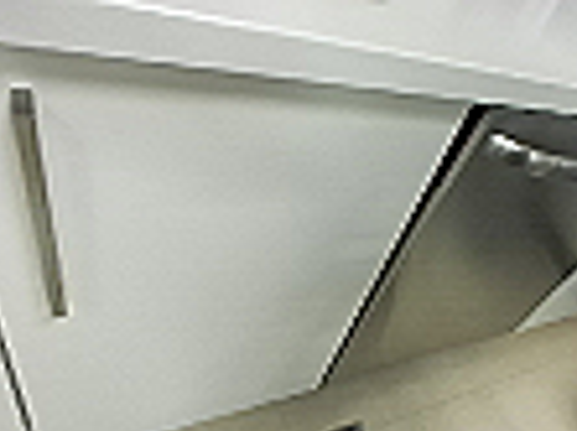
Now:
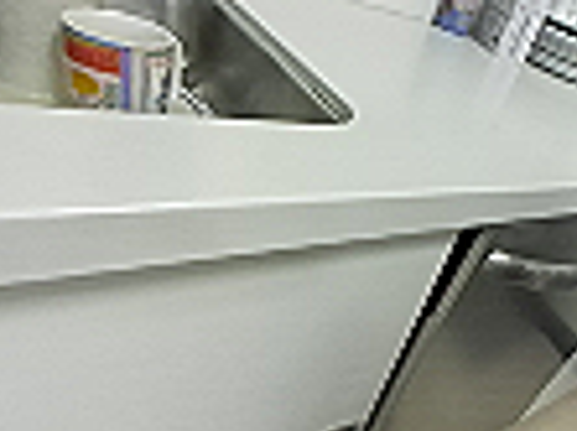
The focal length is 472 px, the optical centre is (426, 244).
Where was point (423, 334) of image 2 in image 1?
[430, 207]
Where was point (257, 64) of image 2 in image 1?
out of view
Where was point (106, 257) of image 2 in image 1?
[198, 56]
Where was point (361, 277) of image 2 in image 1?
[381, 137]
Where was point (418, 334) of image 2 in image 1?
[426, 207]
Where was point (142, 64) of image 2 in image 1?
out of view
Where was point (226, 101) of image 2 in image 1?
out of view
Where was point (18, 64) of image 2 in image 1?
out of view
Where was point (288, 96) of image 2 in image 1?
out of view
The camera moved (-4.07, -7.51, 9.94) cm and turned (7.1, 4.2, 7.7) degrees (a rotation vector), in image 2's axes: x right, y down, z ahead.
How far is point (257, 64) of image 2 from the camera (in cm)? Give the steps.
In image 1: out of view, so can't triangulate
Depth ≈ 53.0 cm
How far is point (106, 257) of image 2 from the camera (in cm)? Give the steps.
In image 1: (198, 56)
Lens distortion: small
Without the rotation = (198, 56) rotated by (-7.1, -4.2, -7.7) degrees = (144, 149)
Disparity in y = 149 - 257 = -108 px
Pixels from centre = 149 - 244 = -95 px
Depth = (focal length · move down - pixels from centre · move ahead) / disparity = (472 · (-7.51) - (-95) · 9.94) / (-108) = (-3544.72 - (-944.3)) / (-108) = -2600.42 / (-108) = 24.1 cm
